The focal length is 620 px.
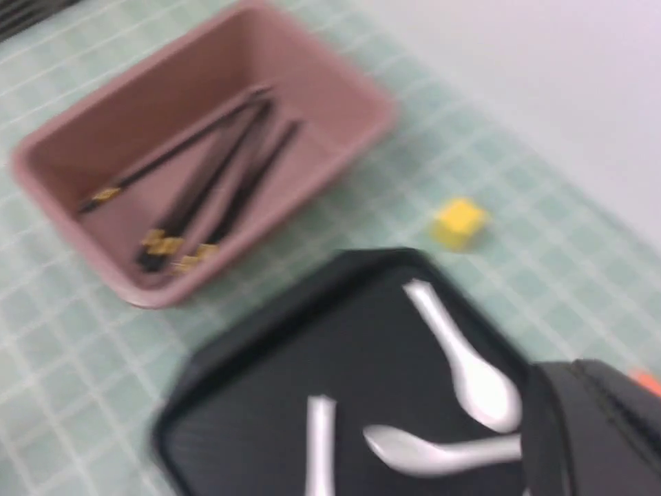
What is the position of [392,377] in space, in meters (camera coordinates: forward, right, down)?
(0.537, 0.053, 0.112)

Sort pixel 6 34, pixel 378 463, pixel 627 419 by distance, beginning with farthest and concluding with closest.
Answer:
pixel 6 34 → pixel 378 463 → pixel 627 419

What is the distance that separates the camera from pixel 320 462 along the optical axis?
502 millimetres

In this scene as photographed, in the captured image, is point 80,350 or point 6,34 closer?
point 80,350

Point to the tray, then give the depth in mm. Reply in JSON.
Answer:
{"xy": [280, 386], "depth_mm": 531}

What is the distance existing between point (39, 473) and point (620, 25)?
0.577 meters

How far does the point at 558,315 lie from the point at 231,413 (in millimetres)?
301

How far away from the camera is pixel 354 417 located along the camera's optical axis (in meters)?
0.521

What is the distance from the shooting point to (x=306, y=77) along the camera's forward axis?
622 mm

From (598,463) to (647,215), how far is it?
0.572 meters

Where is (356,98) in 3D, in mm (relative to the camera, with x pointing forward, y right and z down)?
(584, 24, -140)

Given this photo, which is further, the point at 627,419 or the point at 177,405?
the point at 177,405

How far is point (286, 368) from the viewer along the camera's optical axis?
538 mm

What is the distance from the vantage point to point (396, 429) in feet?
1.691

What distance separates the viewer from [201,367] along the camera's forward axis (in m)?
0.529

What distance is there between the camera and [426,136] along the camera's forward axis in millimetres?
652

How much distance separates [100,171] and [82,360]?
185mm

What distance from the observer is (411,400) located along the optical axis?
1.736ft
